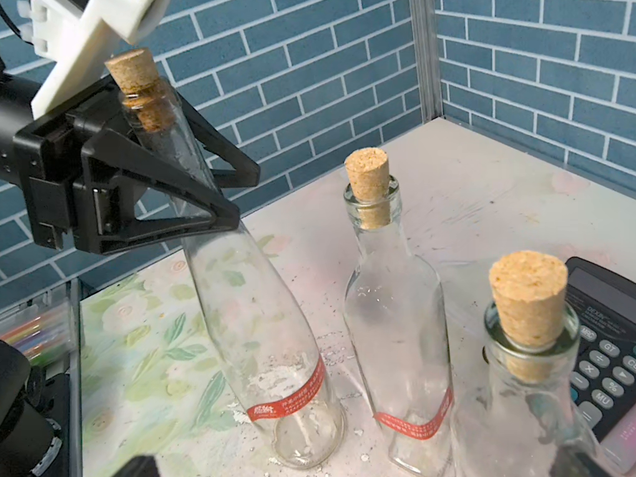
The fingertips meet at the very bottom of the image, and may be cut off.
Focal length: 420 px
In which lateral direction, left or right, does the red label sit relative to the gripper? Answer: Left, judging by the image.
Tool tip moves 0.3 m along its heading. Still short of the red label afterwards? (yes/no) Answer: No.
